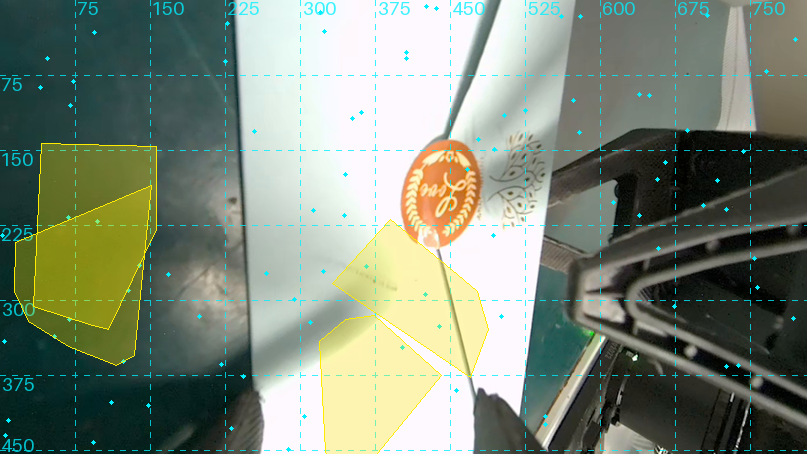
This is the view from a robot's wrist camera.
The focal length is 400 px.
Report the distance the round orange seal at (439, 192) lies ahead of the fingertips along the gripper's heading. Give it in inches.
1.9 inches
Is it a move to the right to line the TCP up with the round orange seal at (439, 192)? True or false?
true
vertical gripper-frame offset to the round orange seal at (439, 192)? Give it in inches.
1.2 inches up
